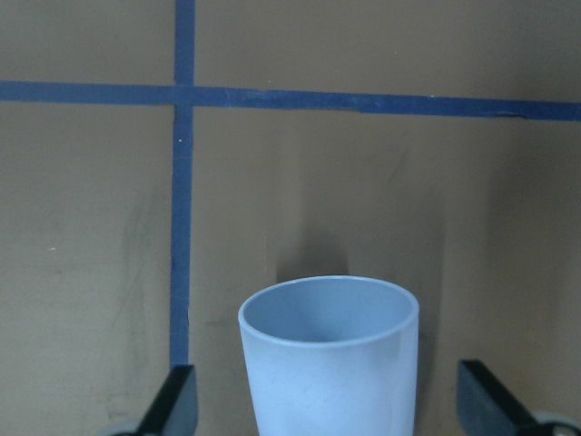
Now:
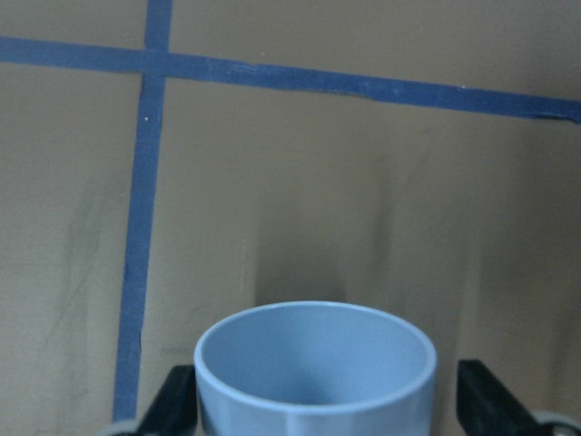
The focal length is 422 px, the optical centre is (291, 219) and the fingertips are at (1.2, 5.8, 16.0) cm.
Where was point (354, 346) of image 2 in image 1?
[358, 309]
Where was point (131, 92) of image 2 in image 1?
[166, 120]
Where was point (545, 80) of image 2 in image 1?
[497, 85]
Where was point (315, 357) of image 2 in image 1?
[327, 318]
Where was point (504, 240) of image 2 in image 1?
[473, 218]
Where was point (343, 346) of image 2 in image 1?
[349, 309]
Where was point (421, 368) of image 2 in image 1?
[407, 315]
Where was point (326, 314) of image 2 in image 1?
[333, 285]
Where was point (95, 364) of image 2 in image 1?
[153, 339]
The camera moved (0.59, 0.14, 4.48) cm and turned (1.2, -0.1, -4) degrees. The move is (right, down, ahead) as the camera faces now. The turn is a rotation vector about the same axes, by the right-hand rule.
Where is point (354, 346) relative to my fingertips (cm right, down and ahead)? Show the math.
Same point in image 1: (358, 309)
Lens distortion: small
Without the rotation = (358, 309) rotated by (-1.2, 0.1, 4) degrees = (352, 323)
Parallax in y = 323 - 346 = -23 px
Pixels from centre = 323 - 219 = 104 px
Depth = (focal length · move down - pixels from centre · move ahead) / parallax = (422 · 0.14 - 104 · 4.48) / (-23) = (59.08 - 465.92) / (-23) = -406.84 / (-23) = 17.7 cm
Right of the camera = (x - centre x) · depth / focal length = (354 - 291) · 17.7 / 422 = 2.6 cm
Down from the camera = (y - centre y) · depth / focal length = (346 - 219) · 17.7 / 422 = 5.3 cm
Offset = (right, down, depth) - fingertips = (2.6, 5.3, 17.7) - (1.2, 5.8, 16.0) = (1.4, -0.5, 1.7) cm
Between the fingers? no
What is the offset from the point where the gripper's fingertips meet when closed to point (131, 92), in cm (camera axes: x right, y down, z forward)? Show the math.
Same point in image 1: (166, 120)
Lens distortion: small
Without the rotation = (166, 120) rotated by (-1.2, 0.1, 4) degrees = (174, 121)
Parallax in x = 174 - 131 = 43 px
Pixels from centre = 174 - 291 = -117 px
Depth = (focal length · move right - pixels from centre · move ahead) / parallax = (422 · 0.59 - (-117) · 4.48) / 43 = (248.98 - (-524.16)) / 43 = 773.14 / 43 = 18.0 cm
Right of the camera = (x - centre x) · depth / focal length = (131 - 291) · 18.0 / 422 = -6.8 cm
Down from the camera = (y - centre y) · depth / focal length = (92 - 219) · 18.0 / 422 = -5.4 cm
Offset = (right, down, depth) - fingertips = (-6.8, -5.4, 18.0) - (1.2, 5.8, 16.0) = (-8.0, -11.2, 2.0) cm
Between the fingers? no
